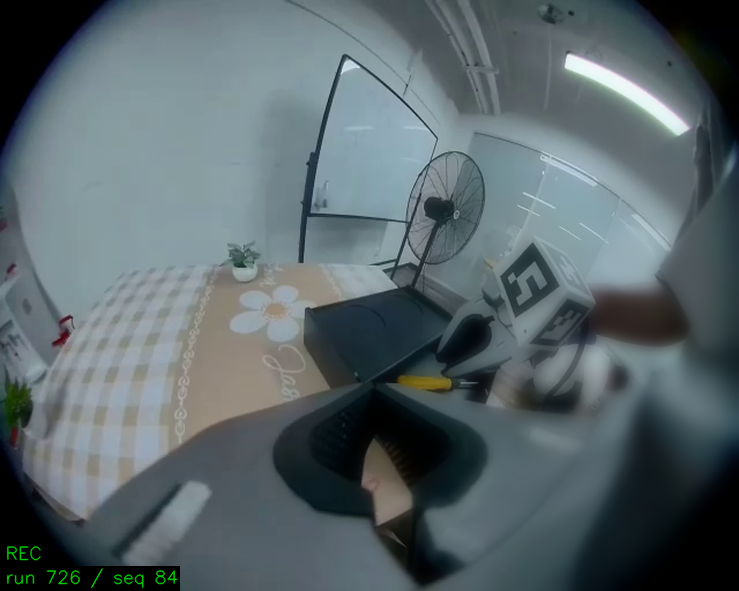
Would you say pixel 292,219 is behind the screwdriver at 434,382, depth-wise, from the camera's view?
yes
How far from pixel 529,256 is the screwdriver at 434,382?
215 mm
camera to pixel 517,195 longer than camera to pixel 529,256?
yes
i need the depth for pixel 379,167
1007 mm
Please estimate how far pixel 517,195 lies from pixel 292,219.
2561 mm
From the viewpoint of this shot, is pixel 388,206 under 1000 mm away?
no
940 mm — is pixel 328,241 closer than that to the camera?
no
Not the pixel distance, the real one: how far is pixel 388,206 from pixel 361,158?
467 mm
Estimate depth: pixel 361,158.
874 mm
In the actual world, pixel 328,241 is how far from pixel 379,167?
698 mm
